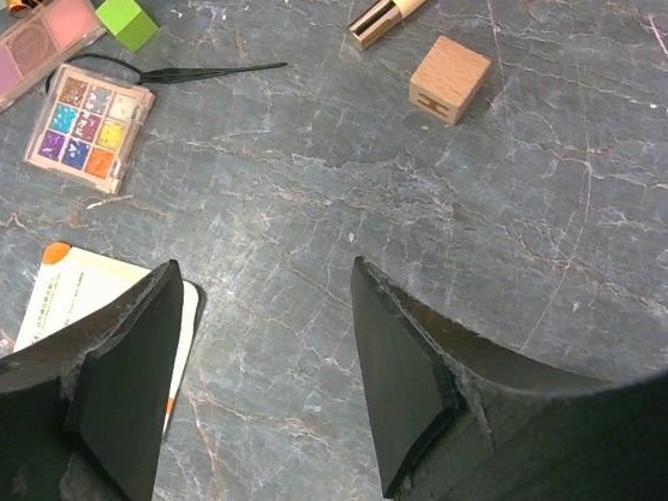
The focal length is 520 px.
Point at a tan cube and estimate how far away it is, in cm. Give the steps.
Pixel: (448, 77)
Endpoints: (422, 62), (473, 95)
Apparent span = √((473 - 422)² + (95 - 62)²) = 61 px
Actual span ≈ 3.1 cm
Distance = focal length · actual span / apparent span = 520 · 3.1 / 61 = 26.4 cm
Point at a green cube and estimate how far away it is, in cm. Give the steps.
Pixel: (123, 17)
Endpoints: (111, 34), (140, 7)
Apparent span = √((140 - 111)² + (34 - 7)²) = 40 px
Actual span ≈ 2.4 cm
Distance = focal length · actual span / apparent span = 520 · 2.4 / 40 = 31.2 cm
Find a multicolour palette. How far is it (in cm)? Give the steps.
Pixel: (95, 111)
Endpoints: (69, 177), (108, 79)
Apparent span = √((108 - 69)² + (177 - 79)²) = 105 px
Actual span ≈ 6.9 cm
Distance = focal length · actual span / apparent span = 520 · 6.9 / 105 = 34.2 cm
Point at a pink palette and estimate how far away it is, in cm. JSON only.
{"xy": [28, 51], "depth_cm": 36.0}
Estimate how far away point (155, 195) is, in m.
0.327
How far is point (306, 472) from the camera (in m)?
0.280
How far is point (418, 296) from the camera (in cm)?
28.0
